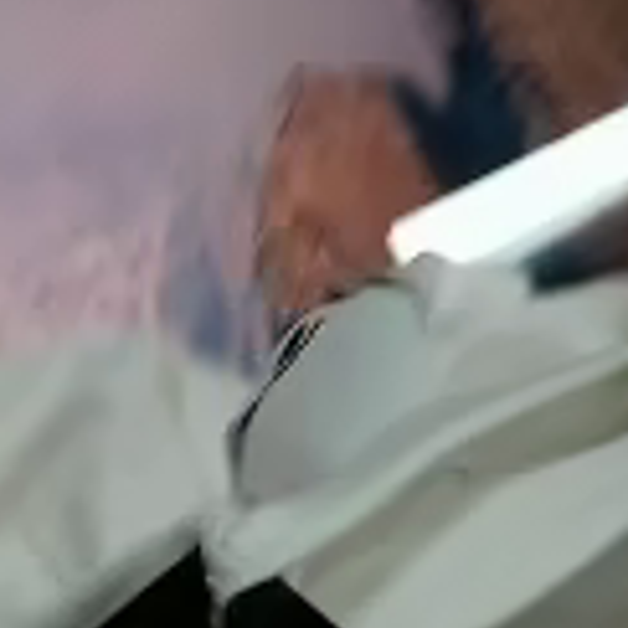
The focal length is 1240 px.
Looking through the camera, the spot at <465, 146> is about 79.3 centimeters away.
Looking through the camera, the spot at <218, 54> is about 77.2 centimeters away.
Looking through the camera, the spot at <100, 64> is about 74.0 centimeters away.
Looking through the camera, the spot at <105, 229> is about 68.3 centimeters away.
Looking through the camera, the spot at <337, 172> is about 75.3 centimeters away.
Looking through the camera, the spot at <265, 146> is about 74.7 centimeters away.
